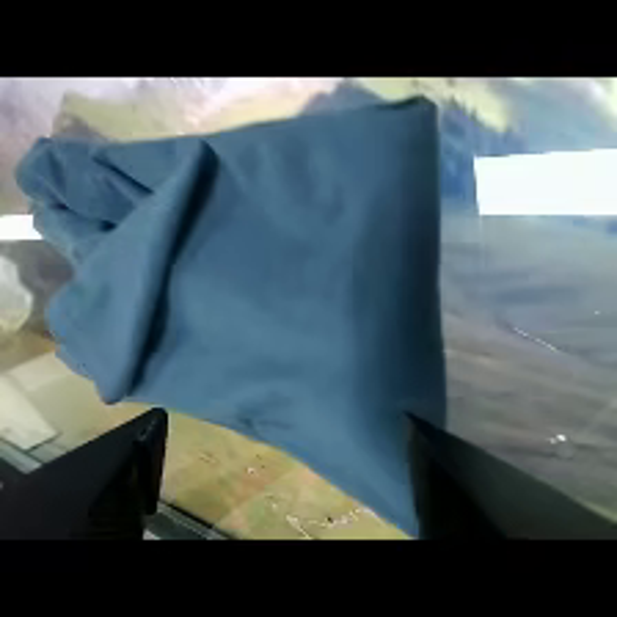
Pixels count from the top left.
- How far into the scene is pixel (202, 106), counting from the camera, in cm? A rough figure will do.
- Approximately 34 cm
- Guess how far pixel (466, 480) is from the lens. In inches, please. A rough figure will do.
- Approximately 5 in
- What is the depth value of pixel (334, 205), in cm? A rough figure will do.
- Approximately 29 cm
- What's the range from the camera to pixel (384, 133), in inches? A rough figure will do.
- Approximately 10 in
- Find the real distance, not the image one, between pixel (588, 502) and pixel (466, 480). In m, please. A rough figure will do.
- Approximately 0.18 m
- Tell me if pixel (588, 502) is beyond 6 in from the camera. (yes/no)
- Yes
